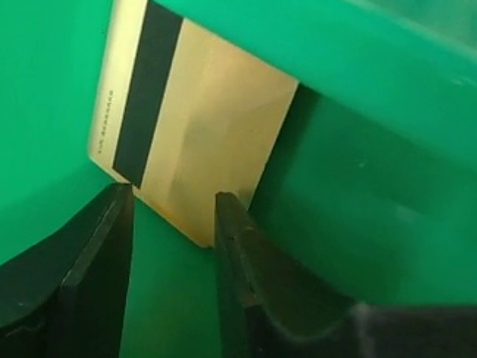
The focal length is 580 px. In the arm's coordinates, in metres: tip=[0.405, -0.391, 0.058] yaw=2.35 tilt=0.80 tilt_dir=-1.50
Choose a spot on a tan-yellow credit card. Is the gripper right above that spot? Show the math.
Tan-yellow credit card: pixel (191, 109)
Spot straight below the gripper: (209, 182)
Error right in the image ≈ -0.006 m
Error up in the image ≈ 0.021 m
Image right, in the arm's axes = (cos(yaw), sin(yaw)) = (cos(2.35), sin(2.35)) = (-0.703, 0.711)
Image up, in the arm's axes = (-sin(yaw), cos(yaw)) = (-0.711, -0.703)
Move = error right · image right + error up · image up = -0.006 · (-0.703, 0.711) + 0.021 · (-0.711, -0.703) = (-0.011, -0.019) m
Goal = tip + move = (0.405, -0.391) + (-0.011, -0.019) = (0.394, -0.410) m
Distance to move = √((-0.011)² + (-0.019)²) = 0.022 m
Lined up (within 0.02 m)? 0.022 ≥ 0.02, so no
